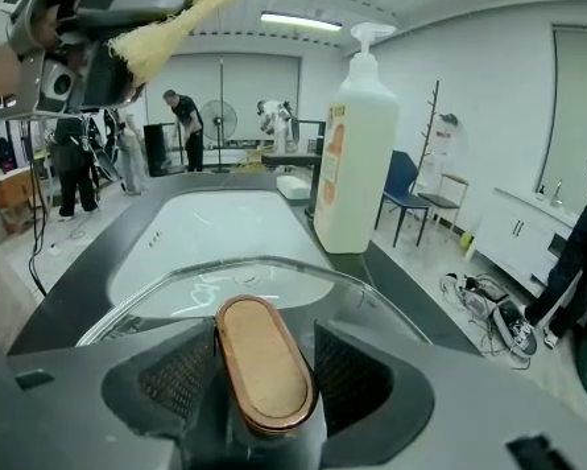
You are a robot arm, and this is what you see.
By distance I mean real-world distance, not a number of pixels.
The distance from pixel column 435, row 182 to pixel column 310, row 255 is 2.72 meters.
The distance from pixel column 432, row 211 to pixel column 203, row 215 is 2.86 meters.
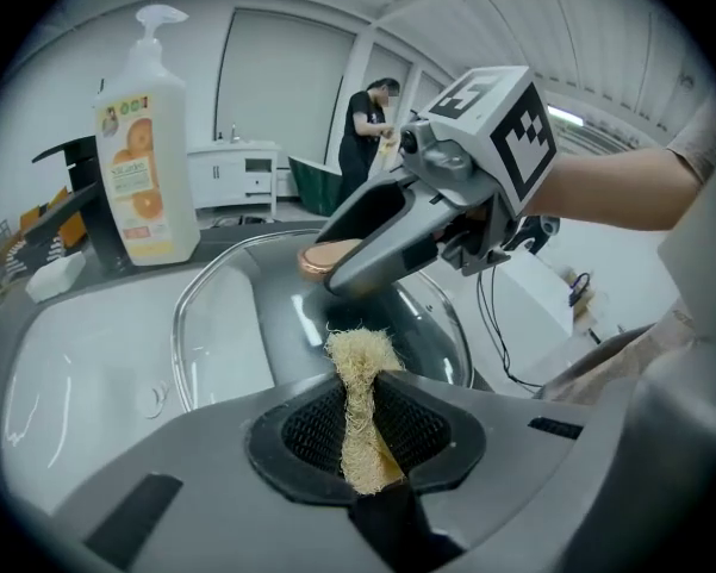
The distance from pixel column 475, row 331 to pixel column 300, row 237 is 1.40 meters.
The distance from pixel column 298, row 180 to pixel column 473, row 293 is 2.18 meters.
